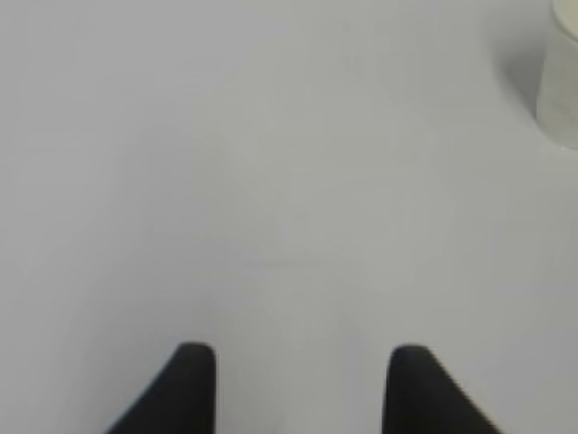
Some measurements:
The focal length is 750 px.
Q1. Between point (123, 312) and point (66, 169), which is further from where the shot was taken?
A1. Point (66, 169).

Q2. From this vantage point, how far off is point (158, 132), in metres? Round it.
A2. 0.47 m.

Q3. If you stretched a string from point (563, 361) straight to point (561, 187), how long would it be, in metres? Round it.
A3. 0.11 m.

Q4. Q: distance between point (123, 312) and point (158, 132), in metres? Round it.
A4. 0.13 m.

Q5. Am I right that point (561, 187) is closer to the camera than point (336, 68), or not?
A5. Yes.

Q6. I need the actual distance from point (336, 68) to point (147, 207), not the on-screen one. Report lengths in metres. Round it.
A6. 0.16 m.

